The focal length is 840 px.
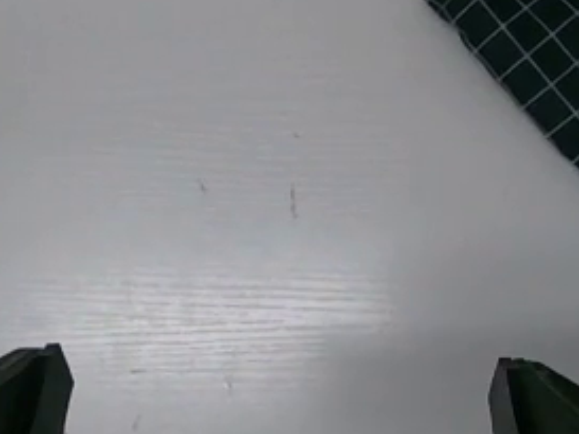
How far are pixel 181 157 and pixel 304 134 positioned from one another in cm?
6.1

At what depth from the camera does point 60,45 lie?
42.9 centimetres

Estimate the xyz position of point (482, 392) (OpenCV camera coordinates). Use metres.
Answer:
(0.089, 0.082, 0.379)

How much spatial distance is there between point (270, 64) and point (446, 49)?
0.278ft

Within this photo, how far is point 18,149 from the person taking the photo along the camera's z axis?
42.5 centimetres

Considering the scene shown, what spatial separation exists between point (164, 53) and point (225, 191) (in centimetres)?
7.6

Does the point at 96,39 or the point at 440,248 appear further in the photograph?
the point at 96,39

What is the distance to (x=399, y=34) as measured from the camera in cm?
40.5

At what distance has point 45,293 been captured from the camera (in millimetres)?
415

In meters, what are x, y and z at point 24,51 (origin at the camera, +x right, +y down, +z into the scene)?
(-0.134, -0.083, 0.431)

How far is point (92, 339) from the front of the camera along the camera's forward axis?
16.07 inches

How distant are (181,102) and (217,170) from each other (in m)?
0.04

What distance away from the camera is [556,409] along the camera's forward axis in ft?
0.39

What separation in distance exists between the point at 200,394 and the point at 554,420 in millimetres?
296

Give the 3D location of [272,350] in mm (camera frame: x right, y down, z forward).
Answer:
(-8, 64, 396)

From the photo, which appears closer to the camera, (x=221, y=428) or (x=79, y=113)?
(x=221, y=428)

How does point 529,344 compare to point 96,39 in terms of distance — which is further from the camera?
point 96,39

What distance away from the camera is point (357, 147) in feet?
1.32

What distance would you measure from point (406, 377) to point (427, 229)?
0.231 ft

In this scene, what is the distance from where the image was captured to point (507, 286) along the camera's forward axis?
15.10 inches

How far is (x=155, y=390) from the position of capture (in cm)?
40.1
